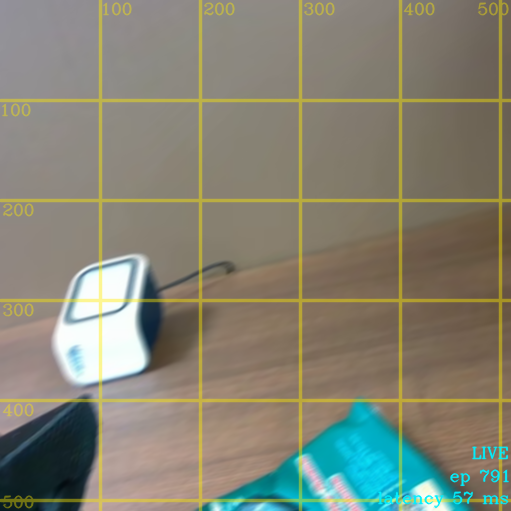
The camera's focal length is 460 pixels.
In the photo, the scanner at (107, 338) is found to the left of the gripper.
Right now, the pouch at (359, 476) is 19.6cm from the gripper tips.
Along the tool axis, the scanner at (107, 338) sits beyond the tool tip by 30.3cm.
